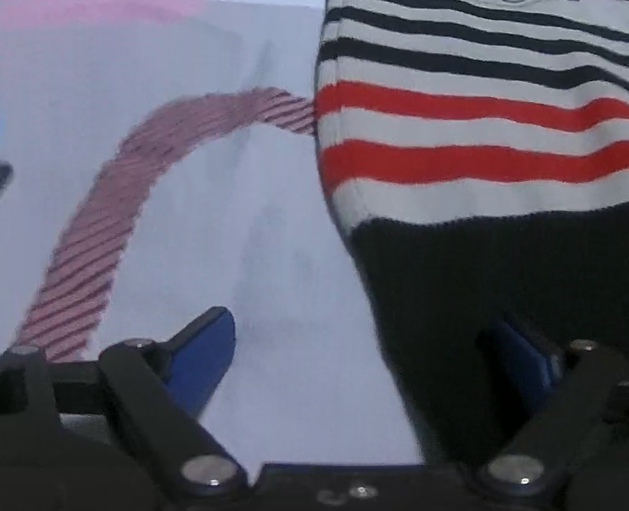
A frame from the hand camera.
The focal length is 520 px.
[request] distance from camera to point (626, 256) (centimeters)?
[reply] 15.7cm
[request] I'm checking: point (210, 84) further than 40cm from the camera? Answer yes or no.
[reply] no
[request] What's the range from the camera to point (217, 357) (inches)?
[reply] 5.1in
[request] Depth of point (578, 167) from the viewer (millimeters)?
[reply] 183mm
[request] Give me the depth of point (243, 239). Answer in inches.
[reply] 6.5in
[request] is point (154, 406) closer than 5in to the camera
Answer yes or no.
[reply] yes
